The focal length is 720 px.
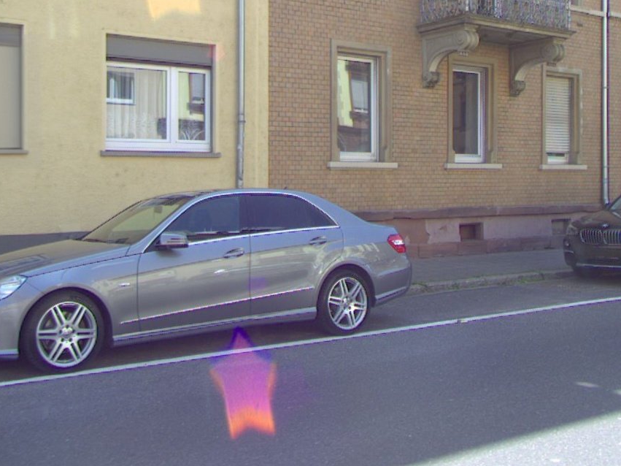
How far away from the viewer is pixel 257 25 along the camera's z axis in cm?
1116

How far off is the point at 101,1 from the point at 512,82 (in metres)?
8.55

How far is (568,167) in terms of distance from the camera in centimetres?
1613

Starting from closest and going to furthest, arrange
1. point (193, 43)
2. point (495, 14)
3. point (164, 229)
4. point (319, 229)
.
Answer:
1. point (164, 229)
2. point (319, 229)
3. point (193, 43)
4. point (495, 14)

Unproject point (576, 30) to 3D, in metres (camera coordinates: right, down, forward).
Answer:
(5.79, -4.28, 16.09)

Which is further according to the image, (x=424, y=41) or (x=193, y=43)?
(x=424, y=41)

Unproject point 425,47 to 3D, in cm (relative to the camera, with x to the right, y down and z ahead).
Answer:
(205, -324, 1305)

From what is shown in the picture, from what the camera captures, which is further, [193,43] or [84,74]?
[193,43]

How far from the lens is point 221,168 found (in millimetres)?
10982

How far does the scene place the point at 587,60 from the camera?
16.3 m

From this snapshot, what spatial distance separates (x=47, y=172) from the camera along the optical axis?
9347 millimetres

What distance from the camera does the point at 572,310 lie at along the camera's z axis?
8.47 meters

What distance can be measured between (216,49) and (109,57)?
169cm

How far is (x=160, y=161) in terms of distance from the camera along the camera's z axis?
34.0 ft

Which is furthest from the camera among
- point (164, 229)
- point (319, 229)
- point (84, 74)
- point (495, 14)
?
point (495, 14)

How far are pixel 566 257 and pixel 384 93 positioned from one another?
3.93 meters

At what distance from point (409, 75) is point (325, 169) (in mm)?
2484

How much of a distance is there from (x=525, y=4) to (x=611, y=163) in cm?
518

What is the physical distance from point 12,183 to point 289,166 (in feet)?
14.6

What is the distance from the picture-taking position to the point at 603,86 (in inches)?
650

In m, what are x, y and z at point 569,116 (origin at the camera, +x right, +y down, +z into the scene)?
(5.57, -2.45, 16.12)

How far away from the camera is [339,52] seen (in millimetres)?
12432

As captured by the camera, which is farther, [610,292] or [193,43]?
[193,43]
